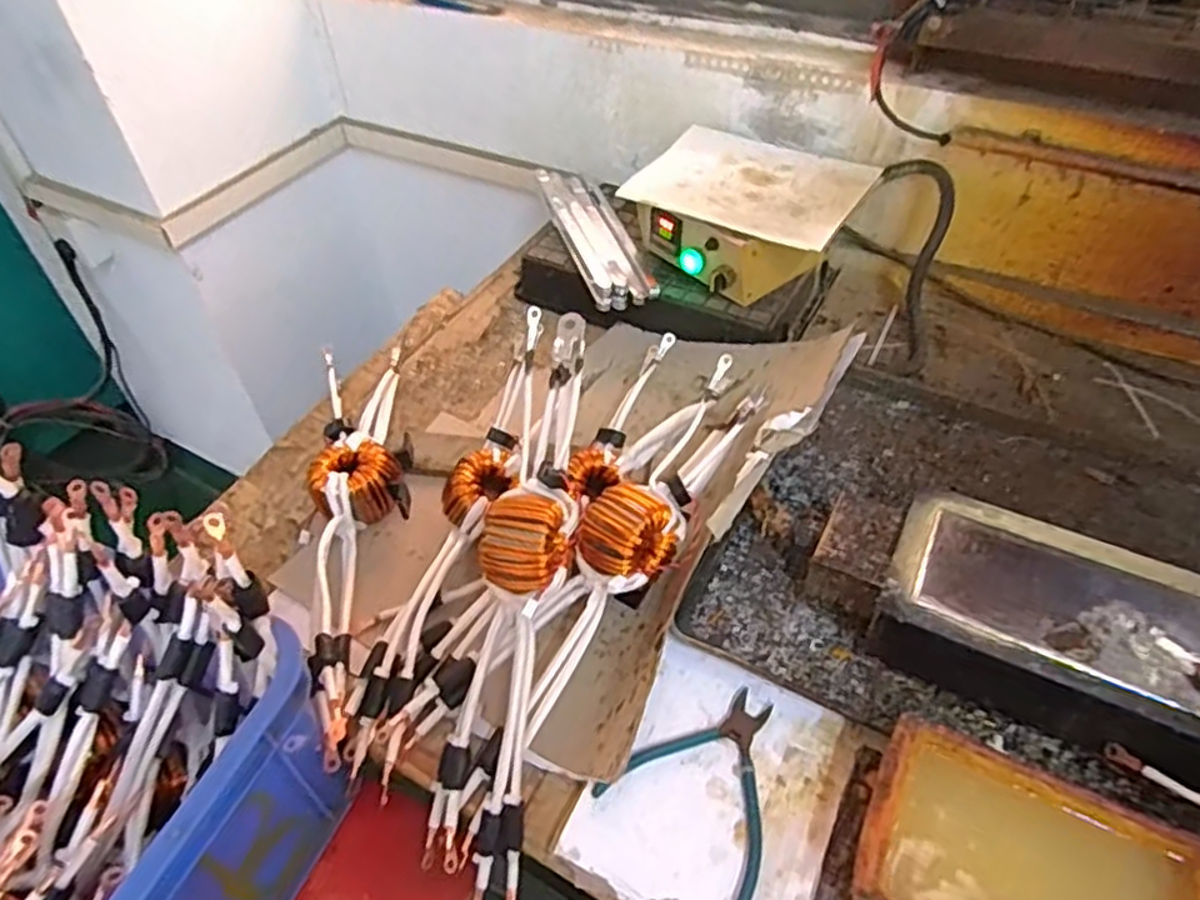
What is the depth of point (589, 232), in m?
0.99
